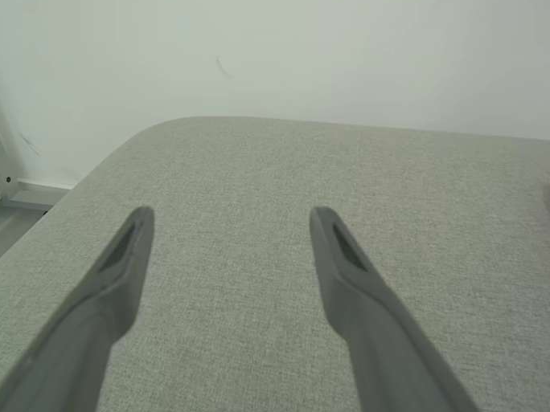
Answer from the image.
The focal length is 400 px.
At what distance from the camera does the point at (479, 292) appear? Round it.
Estimated at 0.25 m.

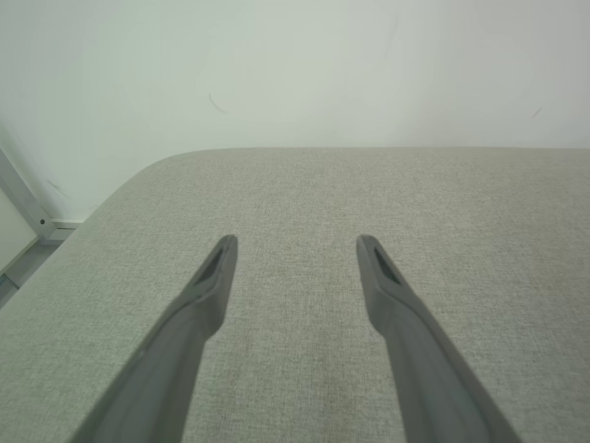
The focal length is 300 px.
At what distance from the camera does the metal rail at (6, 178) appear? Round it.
Estimated at 0.61 m.

